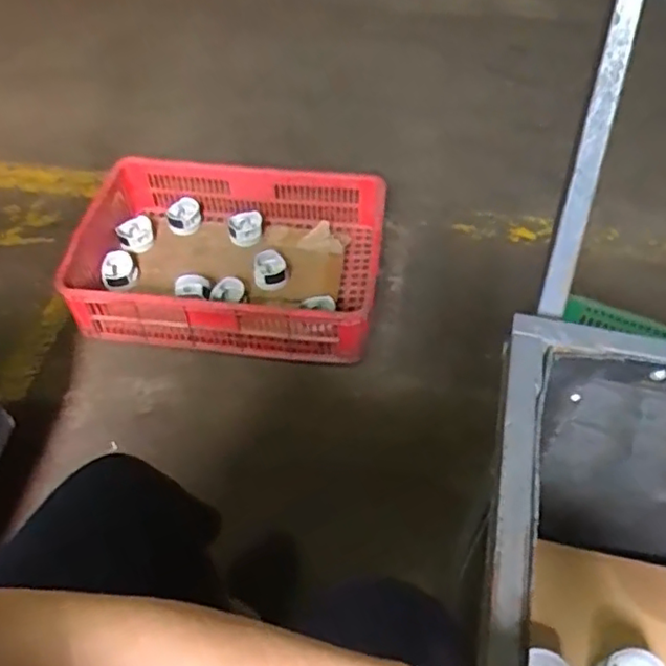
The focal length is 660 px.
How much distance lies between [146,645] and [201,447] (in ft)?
3.055

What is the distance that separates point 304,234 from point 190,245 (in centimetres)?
26.0

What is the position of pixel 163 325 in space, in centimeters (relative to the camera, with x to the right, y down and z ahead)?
(-33.2, -1.5, 129.1)

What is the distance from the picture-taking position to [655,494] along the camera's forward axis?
26.30 inches

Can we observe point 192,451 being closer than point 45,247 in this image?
Yes

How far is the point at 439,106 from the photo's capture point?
5.499 ft

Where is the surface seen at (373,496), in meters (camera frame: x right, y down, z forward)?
(0.073, 0.298, 1.194)

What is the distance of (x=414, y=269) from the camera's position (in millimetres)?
1537

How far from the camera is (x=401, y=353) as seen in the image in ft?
4.318

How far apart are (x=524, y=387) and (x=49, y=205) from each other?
4.420 ft

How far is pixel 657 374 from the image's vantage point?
20.66 inches

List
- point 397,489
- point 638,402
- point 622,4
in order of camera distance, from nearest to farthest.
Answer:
point 622,4 < point 638,402 < point 397,489

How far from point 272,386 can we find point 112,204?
1.979 ft

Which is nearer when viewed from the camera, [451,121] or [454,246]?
[454,246]

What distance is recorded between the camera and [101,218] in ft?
4.690

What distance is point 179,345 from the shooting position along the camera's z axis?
4.345 ft

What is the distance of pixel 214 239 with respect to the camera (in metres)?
1.495

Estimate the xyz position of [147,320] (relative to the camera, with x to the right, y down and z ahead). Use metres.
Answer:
(-0.365, -0.024, 1.290)

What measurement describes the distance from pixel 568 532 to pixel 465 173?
1.158m

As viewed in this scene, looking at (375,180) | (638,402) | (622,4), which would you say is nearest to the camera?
(622,4)

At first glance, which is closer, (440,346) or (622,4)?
(622,4)

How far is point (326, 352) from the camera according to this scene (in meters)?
1.292

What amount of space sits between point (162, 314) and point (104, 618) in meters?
1.016
